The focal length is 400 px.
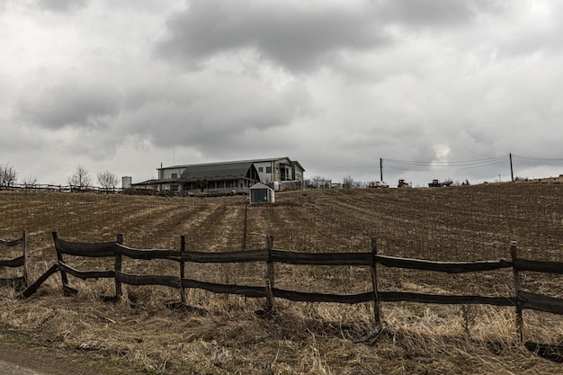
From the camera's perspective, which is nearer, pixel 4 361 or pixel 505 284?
pixel 4 361

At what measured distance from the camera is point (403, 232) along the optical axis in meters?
24.2

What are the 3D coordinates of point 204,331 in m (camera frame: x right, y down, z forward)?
(-1.34, 2.51, 7.04)

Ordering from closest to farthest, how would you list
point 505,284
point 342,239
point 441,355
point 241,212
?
point 441,355 < point 505,284 < point 342,239 < point 241,212

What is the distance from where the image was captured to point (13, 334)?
7387 millimetres

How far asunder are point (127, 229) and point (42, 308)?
20.2m

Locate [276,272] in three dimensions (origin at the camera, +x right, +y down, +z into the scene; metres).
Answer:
(-0.16, 2.73, 13.06)

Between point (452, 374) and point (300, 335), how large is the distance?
7.96 feet

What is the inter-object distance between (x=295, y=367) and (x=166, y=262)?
980 cm

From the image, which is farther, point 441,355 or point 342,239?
point 342,239

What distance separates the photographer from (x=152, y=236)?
24.7 meters

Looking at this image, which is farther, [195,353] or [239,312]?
[239,312]

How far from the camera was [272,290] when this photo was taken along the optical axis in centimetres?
775

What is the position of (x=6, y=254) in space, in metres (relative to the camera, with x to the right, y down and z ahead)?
(-11.11, 2.73, 16.33)

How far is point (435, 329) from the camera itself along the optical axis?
253 inches

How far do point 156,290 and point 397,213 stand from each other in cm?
2992

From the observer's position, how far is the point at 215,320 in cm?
752

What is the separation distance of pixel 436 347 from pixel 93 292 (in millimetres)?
7577

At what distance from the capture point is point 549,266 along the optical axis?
18.8 feet

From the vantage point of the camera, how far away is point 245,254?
8055 mm

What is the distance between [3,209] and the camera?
37.5 m

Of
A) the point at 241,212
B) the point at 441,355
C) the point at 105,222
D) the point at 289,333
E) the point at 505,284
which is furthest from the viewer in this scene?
the point at 241,212

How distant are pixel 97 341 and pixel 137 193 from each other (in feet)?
222
